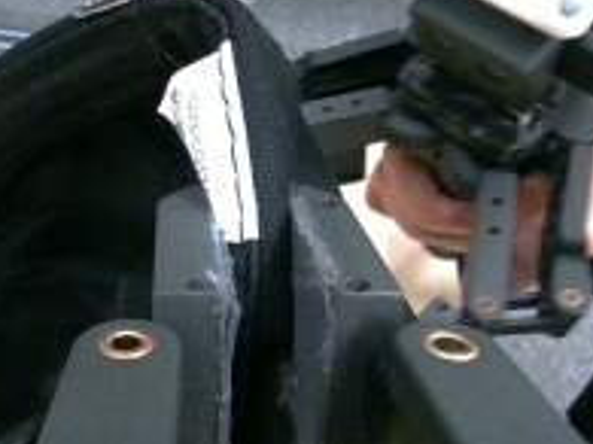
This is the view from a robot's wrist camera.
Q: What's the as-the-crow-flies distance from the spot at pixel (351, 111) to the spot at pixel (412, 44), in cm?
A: 3.3 centimeters.
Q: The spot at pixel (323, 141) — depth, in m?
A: 0.236 meters.
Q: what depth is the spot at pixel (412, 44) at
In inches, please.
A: 9.5 inches.
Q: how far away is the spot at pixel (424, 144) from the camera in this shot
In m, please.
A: 0.238 meters.
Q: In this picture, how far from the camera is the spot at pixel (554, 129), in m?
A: 0.225 meters.
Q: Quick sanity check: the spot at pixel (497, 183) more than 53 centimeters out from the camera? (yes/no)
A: No.
